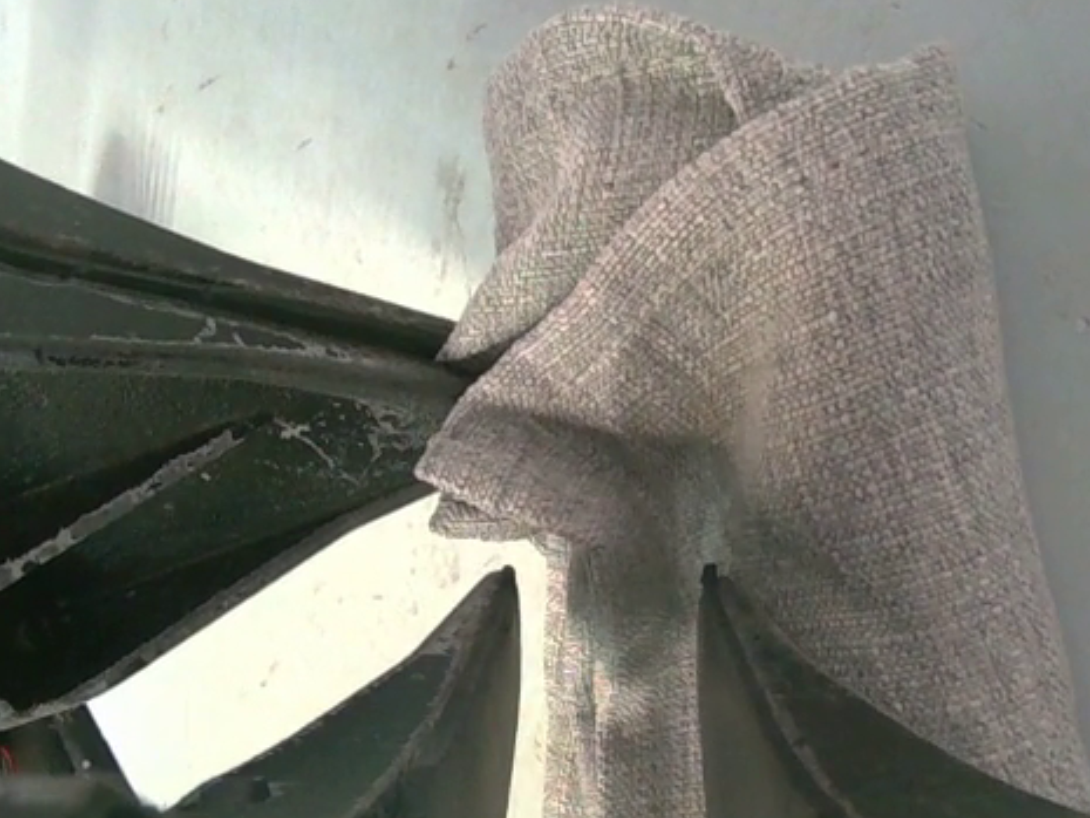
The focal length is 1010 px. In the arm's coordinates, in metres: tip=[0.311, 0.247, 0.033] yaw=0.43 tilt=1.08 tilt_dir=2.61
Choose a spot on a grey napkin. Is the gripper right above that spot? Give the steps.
Grey napkin: pixel (737, 409)
Where the gripper would land: (607, 593)
Offset right in the picture ≈ 0.030 m
Offset up in the picture ≈ 0.027 m
Picture right, in the arm's axes = (cos(yaw), sin(yaw)) = (cos(0.43), sin(0.43)) = (0.909, 0.417)
Picture up, in the arm's axes = (-sin(yaw), cos(yaw)) = (-0.417, 0.909)
Move = offset right · picture right + offset up · picture up = 0.030 · (0.909, 0.417) + 0.027 · (-0.417, 0.909) = (0.016, 0.037) m
New position = tip + move = (0.311, 0.247) + (0.016, 0.037) = (0.327, 0.284) m
Length of the move = √(0.016² + 0.037²) = 0.040 m
Lined up (within 0.02 m)? 0.040 ≥ 0.02, so no
